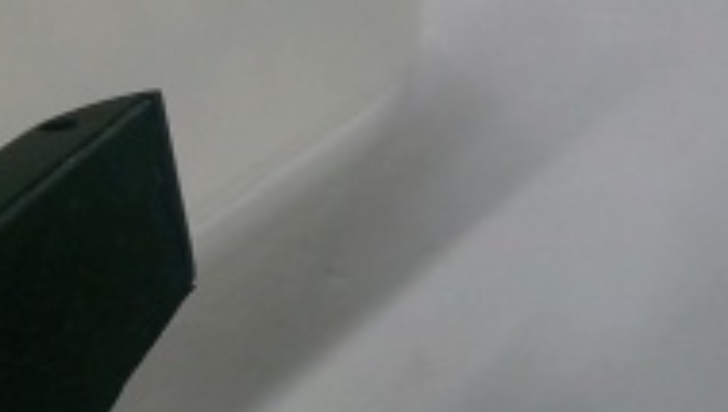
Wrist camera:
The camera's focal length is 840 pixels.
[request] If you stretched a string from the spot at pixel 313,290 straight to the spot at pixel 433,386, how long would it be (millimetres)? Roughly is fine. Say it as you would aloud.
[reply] thirty millimetres
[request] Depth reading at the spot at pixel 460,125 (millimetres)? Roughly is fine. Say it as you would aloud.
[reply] one hundred eighty-three millimetres
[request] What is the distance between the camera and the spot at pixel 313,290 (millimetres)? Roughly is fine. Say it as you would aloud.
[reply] one hundred sixty-six millimetres
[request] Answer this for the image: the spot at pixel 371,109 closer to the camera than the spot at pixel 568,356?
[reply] no
